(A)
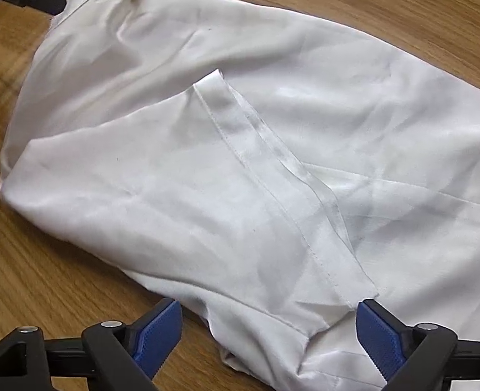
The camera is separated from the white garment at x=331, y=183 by 211 millimeters.
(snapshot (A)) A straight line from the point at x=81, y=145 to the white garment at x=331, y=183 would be 164 millimeters long.
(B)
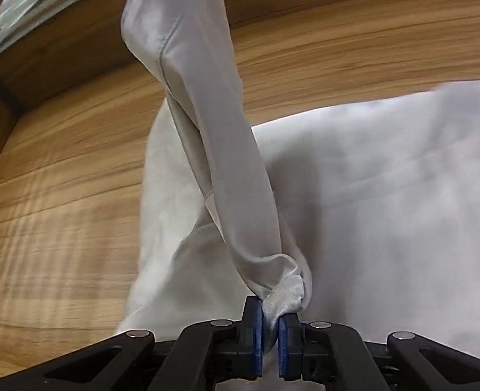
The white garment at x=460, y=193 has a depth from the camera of 208 millimeters.
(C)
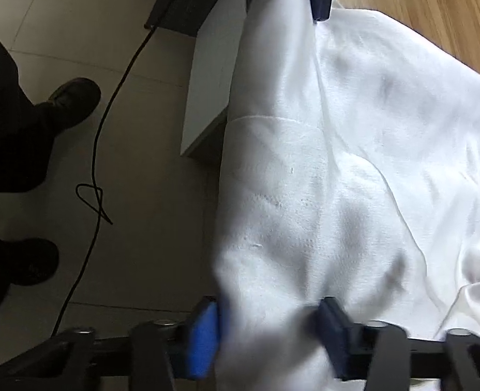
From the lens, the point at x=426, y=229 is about 220 millimeters away.
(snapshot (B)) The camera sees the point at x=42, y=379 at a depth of 63 millimeters.
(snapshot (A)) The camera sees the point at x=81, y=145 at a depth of 244 millimeters.
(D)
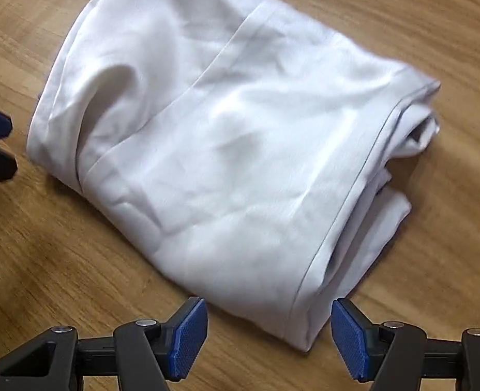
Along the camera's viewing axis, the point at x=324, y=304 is 186 millimeters out.
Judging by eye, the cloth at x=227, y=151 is 215 millimeters from the camera.
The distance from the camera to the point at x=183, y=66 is 240 millimeters.
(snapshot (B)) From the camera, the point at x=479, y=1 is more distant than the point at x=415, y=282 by 141 millimeters.
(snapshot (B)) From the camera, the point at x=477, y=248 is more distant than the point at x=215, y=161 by 39 millimeters.
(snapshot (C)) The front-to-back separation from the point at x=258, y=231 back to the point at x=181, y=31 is 903 millimeters.
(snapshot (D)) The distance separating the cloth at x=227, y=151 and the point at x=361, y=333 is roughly 137 millimeters.
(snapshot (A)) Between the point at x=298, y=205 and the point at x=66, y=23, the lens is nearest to the point at x=298, y=205.
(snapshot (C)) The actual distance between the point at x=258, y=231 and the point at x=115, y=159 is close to 837 millimeters.
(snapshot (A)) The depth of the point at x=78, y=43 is 265 millimeters.
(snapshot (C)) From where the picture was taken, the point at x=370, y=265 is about 163 millimeters away.
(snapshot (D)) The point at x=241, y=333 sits 195 millimeters from the camera.
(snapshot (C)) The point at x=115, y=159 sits 920 millimeters from the camera.
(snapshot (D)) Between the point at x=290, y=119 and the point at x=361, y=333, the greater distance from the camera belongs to the point at x=290, y=119.
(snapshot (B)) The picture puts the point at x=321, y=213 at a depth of 242 millimeters.
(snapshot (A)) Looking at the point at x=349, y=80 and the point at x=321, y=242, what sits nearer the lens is the point at x=321, y=242.
